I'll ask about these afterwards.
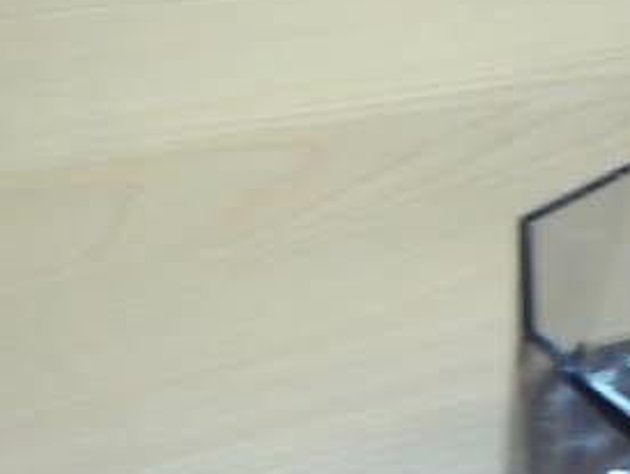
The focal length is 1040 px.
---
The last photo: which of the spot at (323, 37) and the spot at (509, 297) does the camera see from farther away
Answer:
spot at (323, 37)
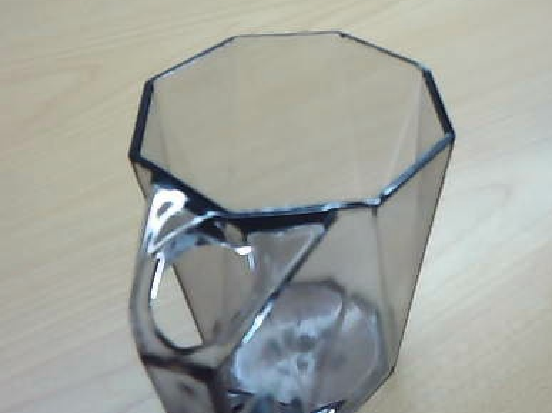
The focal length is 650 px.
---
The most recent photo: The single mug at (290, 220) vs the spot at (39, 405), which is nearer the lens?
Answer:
single mug at (290, 220)
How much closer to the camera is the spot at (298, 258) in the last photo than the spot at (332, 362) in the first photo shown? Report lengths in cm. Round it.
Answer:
18
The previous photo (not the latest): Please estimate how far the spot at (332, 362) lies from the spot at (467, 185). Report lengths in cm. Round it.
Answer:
10
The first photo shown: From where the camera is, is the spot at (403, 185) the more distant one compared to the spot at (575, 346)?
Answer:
Yep.
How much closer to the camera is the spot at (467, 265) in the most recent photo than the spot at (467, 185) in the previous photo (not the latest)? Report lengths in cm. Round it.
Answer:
13
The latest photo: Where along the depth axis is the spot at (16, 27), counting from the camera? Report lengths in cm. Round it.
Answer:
42
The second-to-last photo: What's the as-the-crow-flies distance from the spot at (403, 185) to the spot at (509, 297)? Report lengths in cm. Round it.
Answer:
7
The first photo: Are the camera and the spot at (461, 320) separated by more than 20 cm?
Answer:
Yep.
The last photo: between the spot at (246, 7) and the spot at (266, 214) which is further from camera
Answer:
spot at (246, 7)
